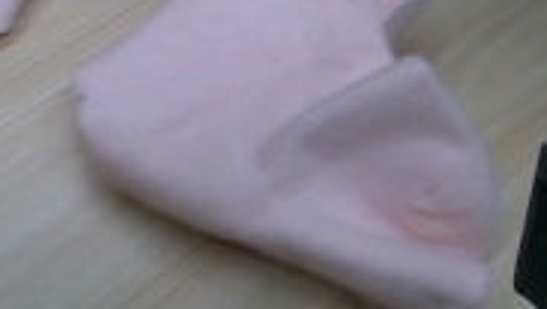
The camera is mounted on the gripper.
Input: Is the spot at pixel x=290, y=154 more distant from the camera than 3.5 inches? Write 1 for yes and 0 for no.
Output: 1
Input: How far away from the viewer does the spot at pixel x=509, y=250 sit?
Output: Looks like 17.5 centimetres.
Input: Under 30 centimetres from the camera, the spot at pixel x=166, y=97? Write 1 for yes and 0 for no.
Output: 1
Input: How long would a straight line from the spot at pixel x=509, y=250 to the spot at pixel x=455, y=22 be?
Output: Around 7.4 centimetres.
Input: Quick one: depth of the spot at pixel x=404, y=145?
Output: 15.1 centimetres or so.
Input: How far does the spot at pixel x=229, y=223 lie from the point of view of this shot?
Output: It's 14.7 centimetres away.
